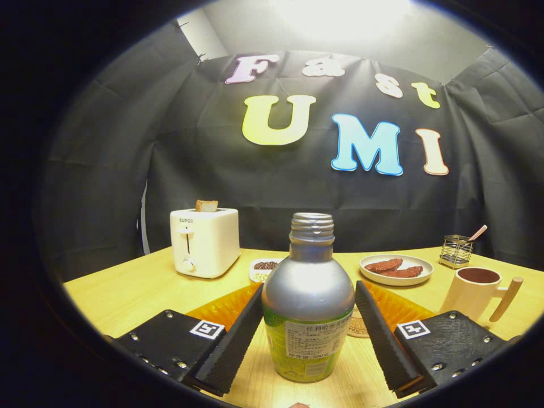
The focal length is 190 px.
Query: What distance is there between the surface at (341, 147) and the surface at (172, 182)?
A) 7 in
B) 28 in
C) 14 in
Result: B
Query: does the surface at (216, 220) exceed 30 in in distance from the camera
A) No
B) Yes
Result: A
Query: Please verify whether the lens is less than 60 in from the surface at (257, 200).
A) No
B) Yes
Result: B
Query: Report the depth value at the surface at (272, 326).
A) 2 in
B) 16 in
C) 8 in
D) 4 in
Result: D
Query: Less than 10 in from the camera: is that where the surface at (296, 97) is?
A) Yes
B) No
Result: B
